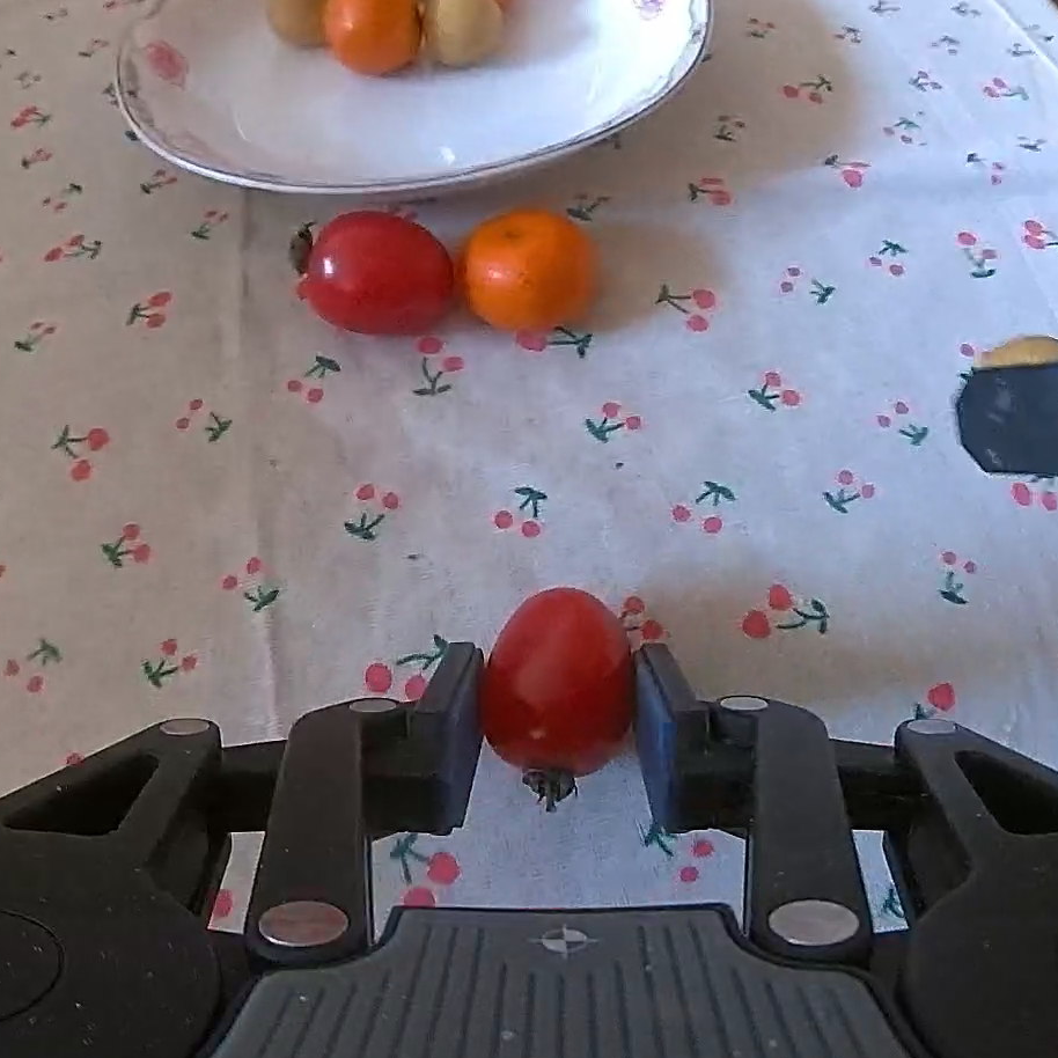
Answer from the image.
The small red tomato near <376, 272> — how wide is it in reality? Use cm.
3.8
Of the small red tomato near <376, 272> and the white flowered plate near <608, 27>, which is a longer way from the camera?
white flowered plate
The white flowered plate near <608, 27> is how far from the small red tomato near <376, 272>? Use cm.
13.6
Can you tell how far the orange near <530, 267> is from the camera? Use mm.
199
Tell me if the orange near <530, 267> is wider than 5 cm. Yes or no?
No
